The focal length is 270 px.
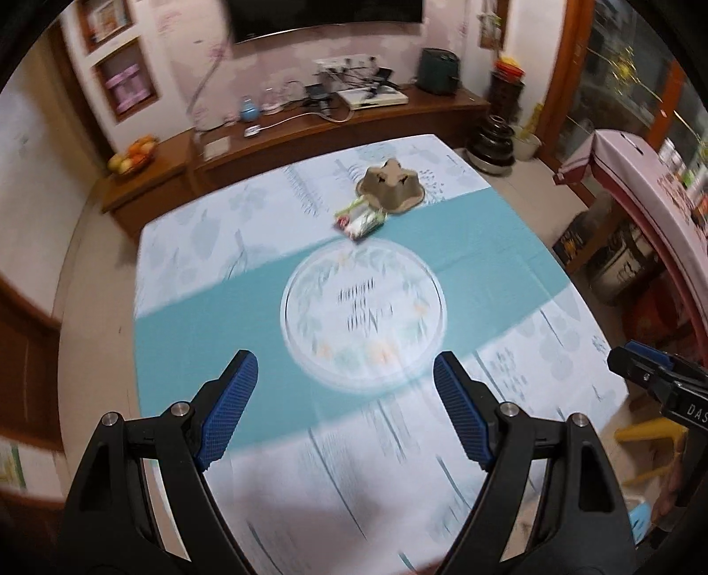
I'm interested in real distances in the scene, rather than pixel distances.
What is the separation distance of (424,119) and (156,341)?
1.65m

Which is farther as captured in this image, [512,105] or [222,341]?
[512,105]

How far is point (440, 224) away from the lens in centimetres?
42.2

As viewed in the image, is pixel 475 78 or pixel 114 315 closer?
pixel 114 315

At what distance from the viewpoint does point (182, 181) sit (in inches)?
40.65

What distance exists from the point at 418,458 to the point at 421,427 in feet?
0.12

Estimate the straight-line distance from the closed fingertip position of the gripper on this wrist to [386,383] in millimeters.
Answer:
196

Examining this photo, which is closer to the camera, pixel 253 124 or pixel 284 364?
pixel 284 364

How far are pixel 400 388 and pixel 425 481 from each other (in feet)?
0.40

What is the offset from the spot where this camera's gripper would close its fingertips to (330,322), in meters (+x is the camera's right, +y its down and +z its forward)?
(-0.023, 0.021, 0.213)

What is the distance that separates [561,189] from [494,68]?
3.401 ft

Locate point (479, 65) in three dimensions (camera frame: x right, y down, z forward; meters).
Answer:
(0.989, -1.601, 1.403)

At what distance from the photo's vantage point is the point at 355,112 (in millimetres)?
1278

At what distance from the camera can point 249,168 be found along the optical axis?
49.28 inches

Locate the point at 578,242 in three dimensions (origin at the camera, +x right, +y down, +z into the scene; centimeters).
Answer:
(118.8, -18.6, 102.8)

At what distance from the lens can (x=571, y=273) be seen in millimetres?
1070

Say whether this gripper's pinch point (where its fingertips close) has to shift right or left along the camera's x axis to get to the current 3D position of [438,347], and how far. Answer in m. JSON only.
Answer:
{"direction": "right", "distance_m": 0.112}

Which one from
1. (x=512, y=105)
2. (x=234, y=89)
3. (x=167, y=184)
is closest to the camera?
(x=167, y=184)

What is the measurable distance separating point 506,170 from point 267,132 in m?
1.52

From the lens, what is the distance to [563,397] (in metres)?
0.27

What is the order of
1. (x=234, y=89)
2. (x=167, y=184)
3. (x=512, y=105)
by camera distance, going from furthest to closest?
(x=512, y=105)
(x=234, y=89)
(x=167, y=184)

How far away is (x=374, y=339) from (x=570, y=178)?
106.8 cm

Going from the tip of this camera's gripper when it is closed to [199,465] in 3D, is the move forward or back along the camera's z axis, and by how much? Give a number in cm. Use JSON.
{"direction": "back", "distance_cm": 7.2}

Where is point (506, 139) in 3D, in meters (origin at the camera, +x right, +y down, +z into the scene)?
(1.032, -0.906, 1.398)

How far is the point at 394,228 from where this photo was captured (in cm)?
42.0

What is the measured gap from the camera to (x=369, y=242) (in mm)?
408

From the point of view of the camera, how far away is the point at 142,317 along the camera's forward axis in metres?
0.35
